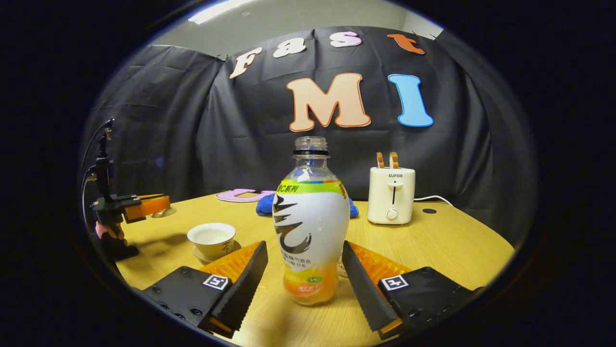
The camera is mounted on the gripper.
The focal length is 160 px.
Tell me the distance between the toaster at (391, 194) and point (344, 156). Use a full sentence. Measured in 3D, the distance from the toaster at (391, 194) to point (344, 156) is 13.9in.
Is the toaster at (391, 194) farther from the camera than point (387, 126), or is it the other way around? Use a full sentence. Between point (387, 126) and the toaster at (391, 194), the one that lies farther from the camera is point (387, 126).
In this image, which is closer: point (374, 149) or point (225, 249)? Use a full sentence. Looking at point (374, 149) and point (225, 249), what sits nearer the lens is point (225, 249).
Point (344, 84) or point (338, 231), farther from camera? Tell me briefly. For point (344, 84) versus point (338, 231), the deeper object is point (344, 84).
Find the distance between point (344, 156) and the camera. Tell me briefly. The camera is separated from point (344, 156) by 27.3in.
